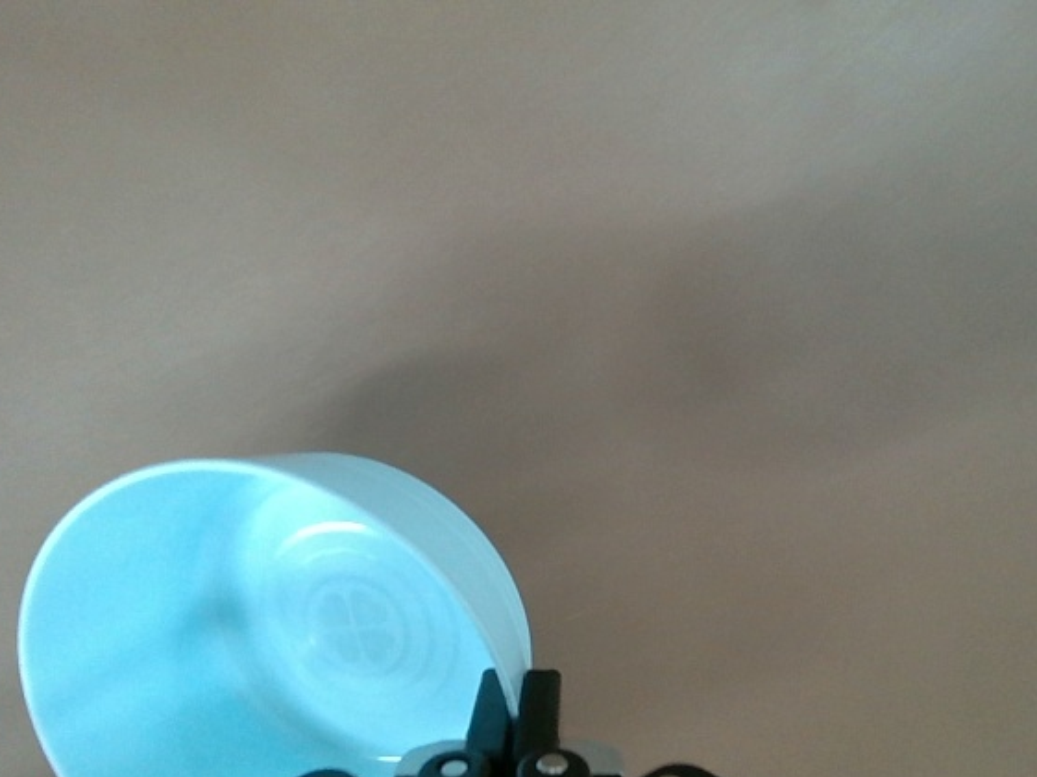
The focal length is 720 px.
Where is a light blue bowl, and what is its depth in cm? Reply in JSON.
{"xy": [244, 624], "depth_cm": 19.7}
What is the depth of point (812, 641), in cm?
38.5
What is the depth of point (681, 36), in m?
0.29
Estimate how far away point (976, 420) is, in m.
0.33
